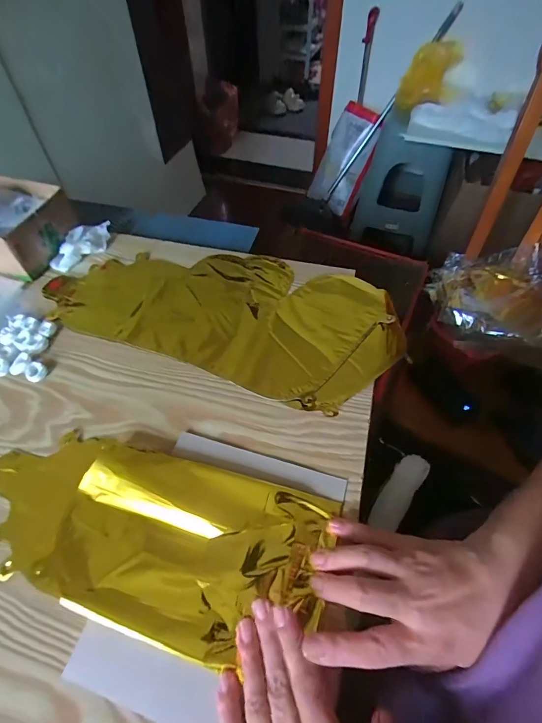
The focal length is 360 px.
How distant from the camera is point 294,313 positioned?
454 millimetres

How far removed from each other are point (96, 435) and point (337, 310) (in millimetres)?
312

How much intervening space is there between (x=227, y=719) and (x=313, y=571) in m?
0.103

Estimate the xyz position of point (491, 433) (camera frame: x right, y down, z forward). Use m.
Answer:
(0.454, 0.148, 0.735)

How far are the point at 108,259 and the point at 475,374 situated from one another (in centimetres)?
72.1

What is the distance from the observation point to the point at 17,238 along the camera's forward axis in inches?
18.37

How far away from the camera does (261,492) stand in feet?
1.034

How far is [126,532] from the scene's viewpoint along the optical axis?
0.973ft

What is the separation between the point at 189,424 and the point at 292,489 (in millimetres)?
122

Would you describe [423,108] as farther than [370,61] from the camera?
No

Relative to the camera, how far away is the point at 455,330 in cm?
74.8

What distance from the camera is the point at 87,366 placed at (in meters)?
0.413

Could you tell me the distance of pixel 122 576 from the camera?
277mm

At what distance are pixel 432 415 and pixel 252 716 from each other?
2.176ft

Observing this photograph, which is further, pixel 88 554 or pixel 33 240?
pixel 33 240

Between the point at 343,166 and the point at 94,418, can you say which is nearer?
the point at 94,418

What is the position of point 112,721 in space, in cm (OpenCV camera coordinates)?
(-10.6, 24.1, 23.9)

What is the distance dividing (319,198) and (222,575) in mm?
2105

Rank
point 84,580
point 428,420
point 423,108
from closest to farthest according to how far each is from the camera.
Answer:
point 84,580 < point 428,420 < point 423,108

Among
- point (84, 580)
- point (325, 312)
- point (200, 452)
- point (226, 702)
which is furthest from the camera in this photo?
point (325, 312)

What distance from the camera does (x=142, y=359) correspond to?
415 millimetres

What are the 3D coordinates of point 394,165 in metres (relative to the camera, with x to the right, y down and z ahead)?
(0.563, -0.890, 1.626)

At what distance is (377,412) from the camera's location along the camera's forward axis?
0.789 m
